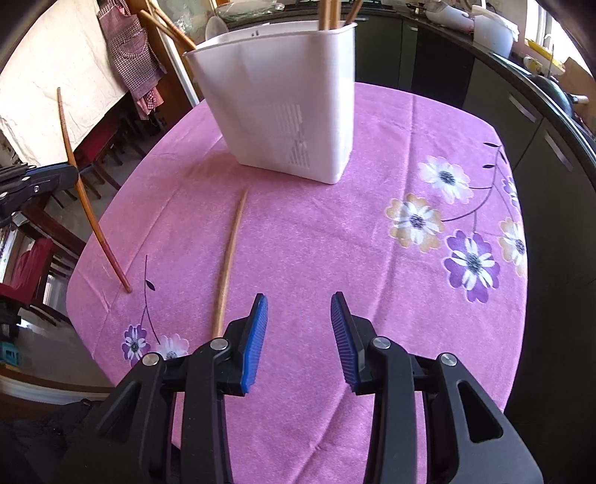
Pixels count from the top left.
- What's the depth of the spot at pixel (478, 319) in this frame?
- Roughly 148mm.
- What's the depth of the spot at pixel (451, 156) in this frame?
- Roughly 233mm.
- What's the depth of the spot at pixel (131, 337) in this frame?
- Roughly 187mm.
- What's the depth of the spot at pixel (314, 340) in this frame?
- Roughly 168mm.
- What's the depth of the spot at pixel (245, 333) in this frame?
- Roughly 81mm.
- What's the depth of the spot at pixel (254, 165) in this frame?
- Roughly 256mm.
